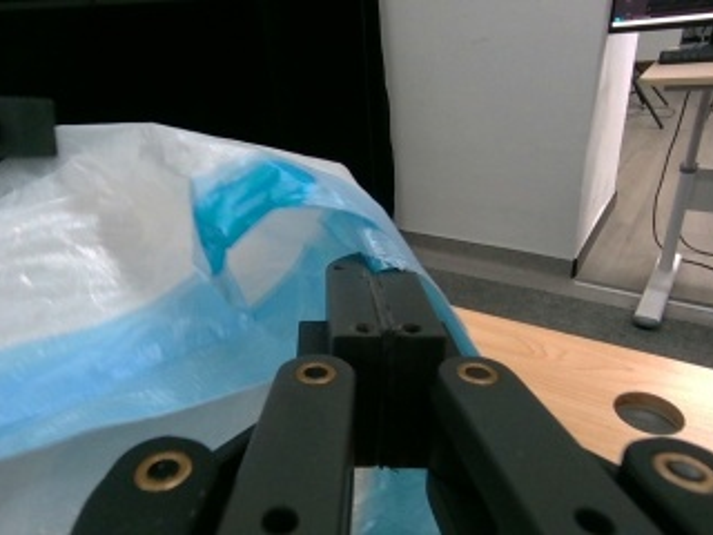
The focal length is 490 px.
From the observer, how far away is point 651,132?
332.9 cm

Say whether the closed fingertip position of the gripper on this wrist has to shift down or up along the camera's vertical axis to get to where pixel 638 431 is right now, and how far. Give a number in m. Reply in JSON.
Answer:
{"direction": "down", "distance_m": 0.125}

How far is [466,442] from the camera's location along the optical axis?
0.063 m

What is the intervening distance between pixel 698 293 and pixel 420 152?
105.5 cm

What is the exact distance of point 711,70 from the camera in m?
1.218

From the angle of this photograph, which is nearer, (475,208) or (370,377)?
(370,377)

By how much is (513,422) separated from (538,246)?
6.205ft

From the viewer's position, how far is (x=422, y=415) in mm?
83

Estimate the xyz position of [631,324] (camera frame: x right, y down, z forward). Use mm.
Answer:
(843, 175, 1544)

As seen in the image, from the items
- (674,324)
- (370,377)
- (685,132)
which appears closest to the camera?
(370,377)

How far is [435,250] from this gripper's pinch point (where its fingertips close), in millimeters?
1976

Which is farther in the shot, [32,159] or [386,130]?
[386,130]

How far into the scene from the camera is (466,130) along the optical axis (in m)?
1.773

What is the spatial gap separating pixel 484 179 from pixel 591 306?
57.2cm

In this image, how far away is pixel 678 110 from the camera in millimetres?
3735

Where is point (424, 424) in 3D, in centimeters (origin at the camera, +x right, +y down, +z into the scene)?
(1.1, 2.7, 8.3)

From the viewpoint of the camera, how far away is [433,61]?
173.0 cm

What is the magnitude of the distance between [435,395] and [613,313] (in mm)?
1735

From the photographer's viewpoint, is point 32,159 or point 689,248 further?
point 689,248

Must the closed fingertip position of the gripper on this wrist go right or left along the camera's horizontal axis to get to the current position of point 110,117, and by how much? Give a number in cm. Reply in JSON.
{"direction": "left", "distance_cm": 61.9}

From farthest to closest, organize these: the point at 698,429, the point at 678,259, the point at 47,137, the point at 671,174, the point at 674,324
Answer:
the point at 671,174, the point at 678,259, the point at 674,324, the point at 698,429, the point at 47,137

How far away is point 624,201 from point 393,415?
8.597ft

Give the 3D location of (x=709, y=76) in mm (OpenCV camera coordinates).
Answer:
(815, -442, 1172)

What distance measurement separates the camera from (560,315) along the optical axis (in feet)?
5.305

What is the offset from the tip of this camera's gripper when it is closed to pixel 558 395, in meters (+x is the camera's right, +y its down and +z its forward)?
(0.177, 0.107, 0.329)

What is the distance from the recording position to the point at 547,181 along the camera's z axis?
1.716 meters

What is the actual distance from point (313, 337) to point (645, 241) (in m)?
2.218
